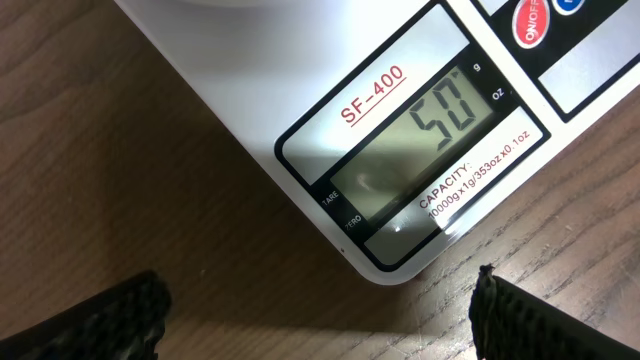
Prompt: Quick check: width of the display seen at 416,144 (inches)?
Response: About 0.8 in, judging by the image.

